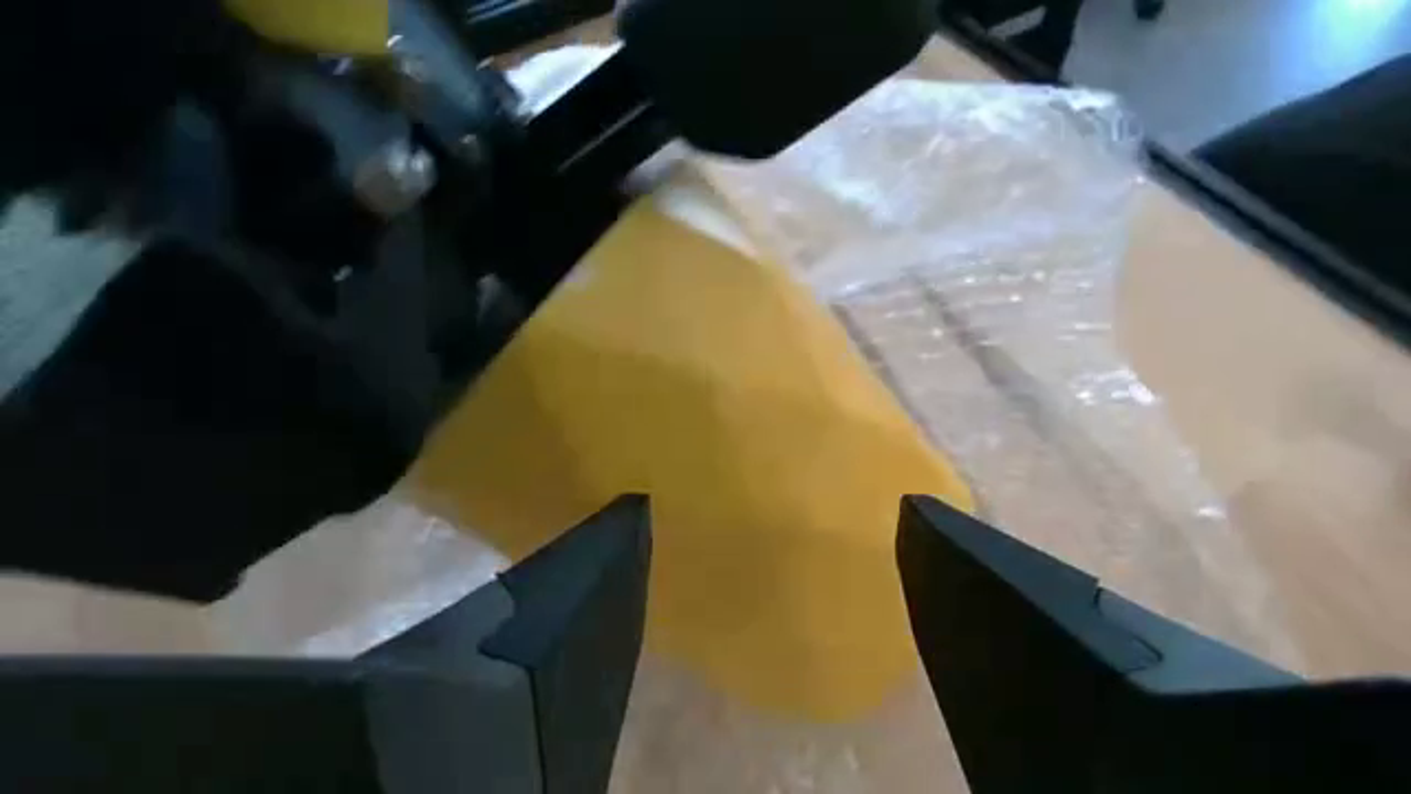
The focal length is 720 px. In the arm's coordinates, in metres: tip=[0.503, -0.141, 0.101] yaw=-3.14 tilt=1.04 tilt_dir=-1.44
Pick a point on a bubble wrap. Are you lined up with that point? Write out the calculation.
Bubble wrap: pixel (993, 245)
Spot straight below the gripper: (833, 709)
Gap right in the image: about 0.077 m
Gap up in the image: about 0.159 m
Image right, in the arm's axes = (cos(yaw), sin(yaw)) = (cos(-3.14), sin(-3.14)) = (-1.000, -0.002)
Image up, in the arm's axes = (-sin(yaw), cos(yaw)) = (0.002, -1.000)
Move = gap right * image right + gap up * image up = 0.077 * (-1.000, -0.002) + 0.159 * (0.002, -1.000) = (-0.077, -0.159) m
Goal = tip + move = (0.503, -0.141) + (-0.077, -0.159) = (0.426, -0.300) m
Length of the move = sqrt((-0.077)^2 + (-0.159)^2) = 0.177 m
Lined up (within 0.02 m)? 0.177 >= 0.02, so no
